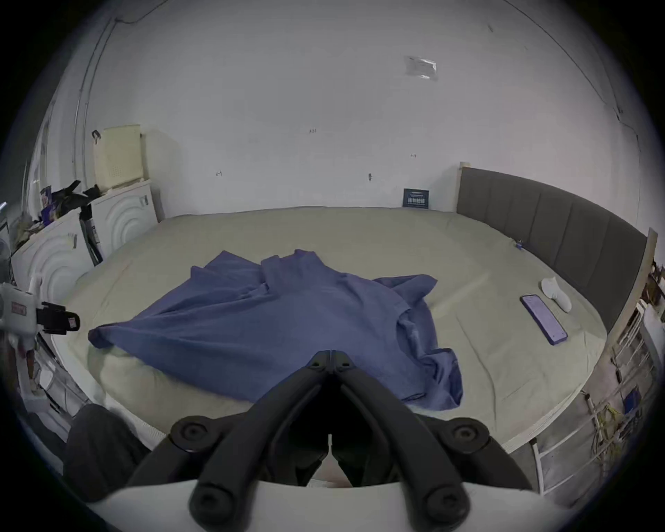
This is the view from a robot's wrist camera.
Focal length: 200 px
Camera-to-pixel [305, 262] range, in meters?
0.435 metres

Estimate the distance that separates pixel [169, 175] and pixel [382, 159]. [meters]
1.536 metres

How far off is pixel [454, 197] from whoever took this picture, in meters?
1.116 metres

Pixel [196, 173] — depth, in meters?
1.062 metres

If I'm looking through this camera, how far away is pixel [391, 147], in meters?
1.004 metres

